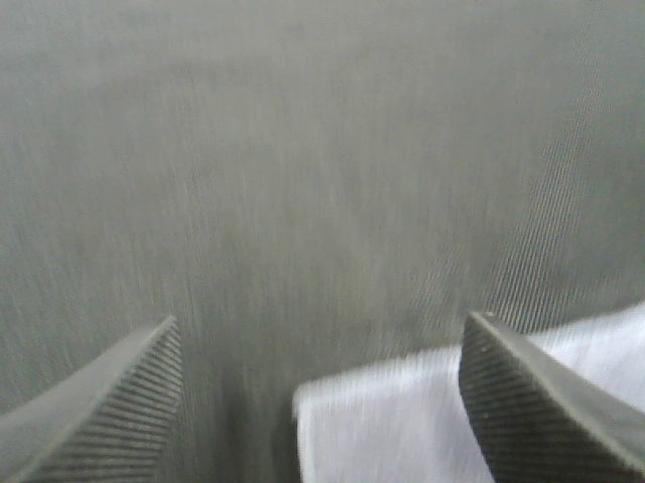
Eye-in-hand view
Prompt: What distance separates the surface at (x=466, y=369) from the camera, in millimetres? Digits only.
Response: 118

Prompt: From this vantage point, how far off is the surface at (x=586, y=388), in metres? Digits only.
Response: 0.09

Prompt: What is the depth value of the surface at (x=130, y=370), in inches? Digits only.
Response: 4

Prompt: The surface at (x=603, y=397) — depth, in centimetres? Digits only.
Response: 8

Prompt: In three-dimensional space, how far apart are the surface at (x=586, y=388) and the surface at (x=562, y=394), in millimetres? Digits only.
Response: 6

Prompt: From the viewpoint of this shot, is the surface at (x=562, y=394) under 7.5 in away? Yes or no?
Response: yes

